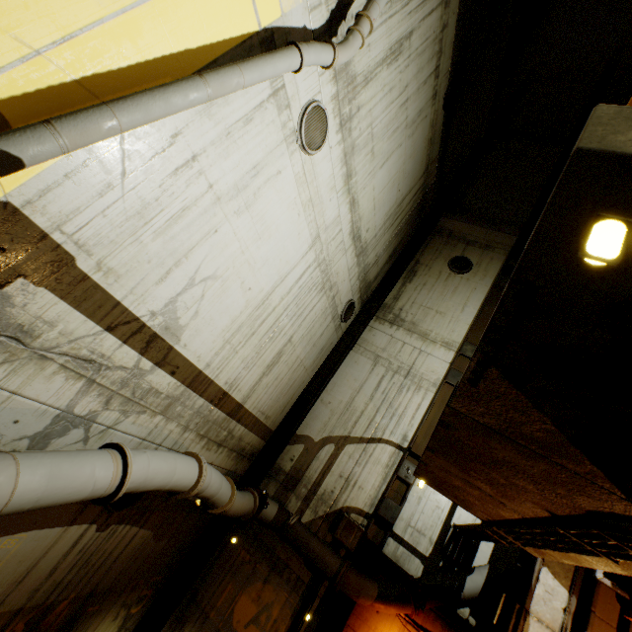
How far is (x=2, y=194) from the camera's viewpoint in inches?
107

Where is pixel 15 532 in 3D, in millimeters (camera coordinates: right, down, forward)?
(-3855, 2779, 4051)

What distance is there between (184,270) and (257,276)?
5.15ft

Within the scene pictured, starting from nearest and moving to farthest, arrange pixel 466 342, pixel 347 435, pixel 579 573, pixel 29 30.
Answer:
pixel 29 30 → pixel 579 573 → pixel 347 435 → pixel 466 342

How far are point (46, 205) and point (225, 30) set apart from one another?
281cm

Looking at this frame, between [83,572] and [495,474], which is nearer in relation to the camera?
[495,474]

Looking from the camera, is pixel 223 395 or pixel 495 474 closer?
pixel 495 474

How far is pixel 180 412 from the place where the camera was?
5668 mm

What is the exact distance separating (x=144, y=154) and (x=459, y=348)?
943cm

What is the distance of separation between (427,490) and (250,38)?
376 inches

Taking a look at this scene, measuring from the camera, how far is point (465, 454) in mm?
3049

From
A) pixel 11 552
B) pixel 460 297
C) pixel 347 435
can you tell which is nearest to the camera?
pixel 11 552

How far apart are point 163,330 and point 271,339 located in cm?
279

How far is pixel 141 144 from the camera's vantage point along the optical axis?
3.44m

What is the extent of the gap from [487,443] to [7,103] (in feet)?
15.5

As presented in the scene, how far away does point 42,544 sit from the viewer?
175 inches

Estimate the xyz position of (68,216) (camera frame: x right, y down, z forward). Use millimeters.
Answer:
(-2483, -996, 3172)

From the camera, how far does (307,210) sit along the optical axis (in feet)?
20.8

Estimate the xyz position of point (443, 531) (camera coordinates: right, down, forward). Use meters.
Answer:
(3.02, 5.09, 7.46)

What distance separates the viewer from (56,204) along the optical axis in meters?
3.06

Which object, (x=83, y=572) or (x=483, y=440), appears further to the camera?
(x=83, y=572)

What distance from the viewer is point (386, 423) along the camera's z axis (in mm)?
9039

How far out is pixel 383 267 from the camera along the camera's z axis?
444 inches
